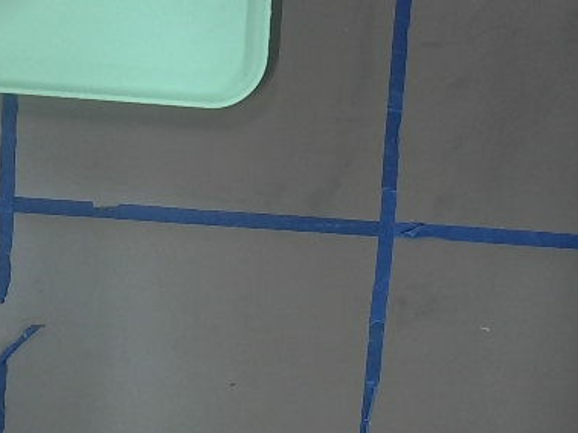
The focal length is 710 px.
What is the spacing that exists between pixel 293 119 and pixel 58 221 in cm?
16.4

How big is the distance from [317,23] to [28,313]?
263mm

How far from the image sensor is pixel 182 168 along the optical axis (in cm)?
45.6

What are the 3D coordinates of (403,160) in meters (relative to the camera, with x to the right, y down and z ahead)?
(0.074, -0.036, 0.464)

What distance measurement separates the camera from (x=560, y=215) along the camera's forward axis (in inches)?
18.54

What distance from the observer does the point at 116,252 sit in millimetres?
455

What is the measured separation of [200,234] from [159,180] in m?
0.043

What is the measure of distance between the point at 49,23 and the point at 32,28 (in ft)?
0.036

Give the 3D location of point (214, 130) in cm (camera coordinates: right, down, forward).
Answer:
(-4.8, -5.5, 45.6)

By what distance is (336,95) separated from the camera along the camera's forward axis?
0.460 metres

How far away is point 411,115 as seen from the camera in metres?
0.463

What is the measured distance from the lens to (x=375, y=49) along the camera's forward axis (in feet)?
1.510

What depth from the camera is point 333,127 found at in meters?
0.460

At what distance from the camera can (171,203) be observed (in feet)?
1.497

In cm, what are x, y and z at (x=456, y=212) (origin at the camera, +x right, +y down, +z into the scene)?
(11.0, -0.2, 46.7)

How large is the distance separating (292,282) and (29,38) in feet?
0.740

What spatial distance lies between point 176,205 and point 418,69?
178 millimetres

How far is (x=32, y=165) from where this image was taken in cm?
45.1
